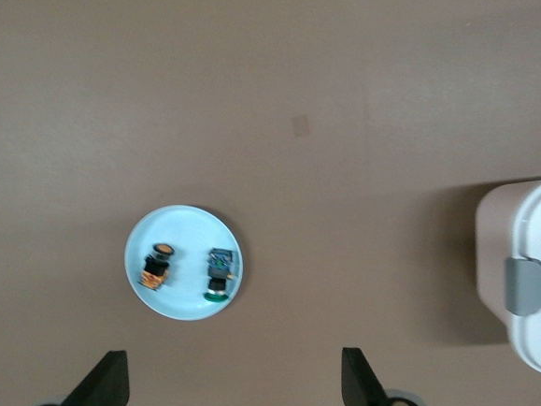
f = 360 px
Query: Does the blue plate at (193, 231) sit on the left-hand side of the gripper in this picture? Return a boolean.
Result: true
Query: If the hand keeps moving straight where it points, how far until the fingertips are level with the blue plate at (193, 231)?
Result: 407 mm
